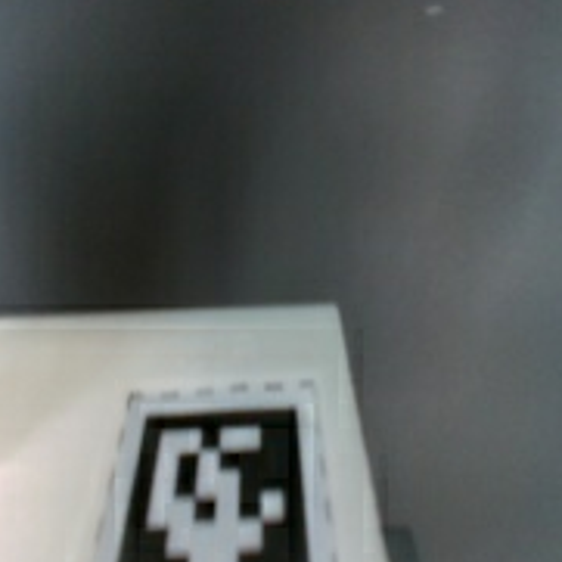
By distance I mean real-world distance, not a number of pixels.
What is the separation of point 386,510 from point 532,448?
0.05 m

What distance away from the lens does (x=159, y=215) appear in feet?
0.42

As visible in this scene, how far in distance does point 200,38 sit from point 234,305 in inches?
1.64

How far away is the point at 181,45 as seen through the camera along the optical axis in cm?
12.2

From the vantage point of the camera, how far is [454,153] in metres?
0.14

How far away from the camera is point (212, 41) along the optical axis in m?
0.12

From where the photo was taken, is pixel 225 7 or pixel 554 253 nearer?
pixel 225 7

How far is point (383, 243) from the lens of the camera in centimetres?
14.0

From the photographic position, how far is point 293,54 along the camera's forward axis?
0.413 feet

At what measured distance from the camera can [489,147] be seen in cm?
13.9

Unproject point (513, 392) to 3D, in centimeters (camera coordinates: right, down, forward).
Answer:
(7.4, 2.0, 15.8)

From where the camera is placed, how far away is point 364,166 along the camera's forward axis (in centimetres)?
13.5

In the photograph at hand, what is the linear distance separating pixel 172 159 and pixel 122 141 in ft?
0.04

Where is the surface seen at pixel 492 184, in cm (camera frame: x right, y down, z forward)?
(6.0, -1.5, 14.2)

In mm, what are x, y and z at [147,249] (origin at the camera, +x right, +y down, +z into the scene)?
(-36, -5, 131)

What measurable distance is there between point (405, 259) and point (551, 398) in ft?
0.20

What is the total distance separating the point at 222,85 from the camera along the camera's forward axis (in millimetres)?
125

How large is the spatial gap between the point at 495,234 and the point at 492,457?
0.04 metres

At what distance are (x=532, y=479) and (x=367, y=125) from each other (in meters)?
0.09
